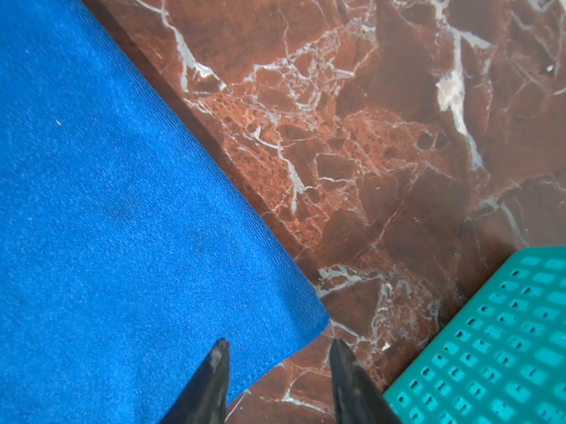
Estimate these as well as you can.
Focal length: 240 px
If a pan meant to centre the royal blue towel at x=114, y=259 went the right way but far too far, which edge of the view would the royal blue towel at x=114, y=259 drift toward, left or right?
right
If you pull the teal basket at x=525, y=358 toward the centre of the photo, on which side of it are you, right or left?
left
